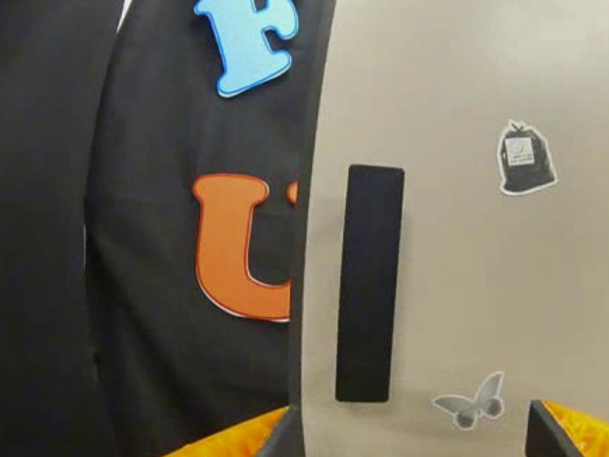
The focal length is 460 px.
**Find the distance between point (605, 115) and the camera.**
246 mm from the camera.

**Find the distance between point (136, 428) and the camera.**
903 mm from the camera.

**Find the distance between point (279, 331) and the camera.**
826 mm from the camera.

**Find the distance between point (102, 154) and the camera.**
905 mm from the camera.

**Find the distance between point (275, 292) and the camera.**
832 mm from the camera.

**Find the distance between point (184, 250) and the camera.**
885 mm from the camera.

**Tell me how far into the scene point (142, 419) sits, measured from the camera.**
903 mm.

